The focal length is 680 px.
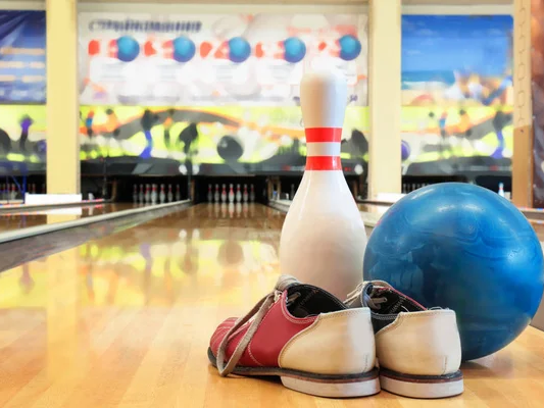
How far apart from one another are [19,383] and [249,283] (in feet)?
2.95

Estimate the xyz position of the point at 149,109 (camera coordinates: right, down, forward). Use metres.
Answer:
(-1.40, -1.08, 7.74)

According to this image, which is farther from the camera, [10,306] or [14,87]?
[14,87]

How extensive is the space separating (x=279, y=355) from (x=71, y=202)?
19.5 feet

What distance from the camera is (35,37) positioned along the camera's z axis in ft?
25.3

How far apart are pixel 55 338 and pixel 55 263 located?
1.06m

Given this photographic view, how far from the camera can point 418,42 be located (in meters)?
7.96

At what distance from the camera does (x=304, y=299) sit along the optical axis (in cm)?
87

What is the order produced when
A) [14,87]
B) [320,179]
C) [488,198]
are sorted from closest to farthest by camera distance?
[488,198] → [320,179] → [14,87]

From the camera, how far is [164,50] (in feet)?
25.6

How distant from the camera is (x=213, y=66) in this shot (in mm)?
7857

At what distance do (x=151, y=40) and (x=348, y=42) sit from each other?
230 cm

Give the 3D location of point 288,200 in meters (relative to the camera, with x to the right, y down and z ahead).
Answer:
(0.18, -0.04, 7.56)

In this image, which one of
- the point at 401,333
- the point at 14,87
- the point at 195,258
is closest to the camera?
the point at 401,333

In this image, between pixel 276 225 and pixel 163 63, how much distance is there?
4.40 metres

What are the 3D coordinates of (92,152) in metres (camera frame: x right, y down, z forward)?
(-2.06, -0.59, 7.73)

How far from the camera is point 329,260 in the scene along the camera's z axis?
1.13 m

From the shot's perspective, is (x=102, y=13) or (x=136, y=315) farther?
(x=102, y=13)

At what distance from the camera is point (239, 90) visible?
784 centimetres

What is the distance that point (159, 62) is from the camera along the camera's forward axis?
7.79 m

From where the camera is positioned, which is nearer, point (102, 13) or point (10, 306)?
point (10, 306)

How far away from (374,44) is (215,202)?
2708 millimetres

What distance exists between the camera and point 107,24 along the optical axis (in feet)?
25.6
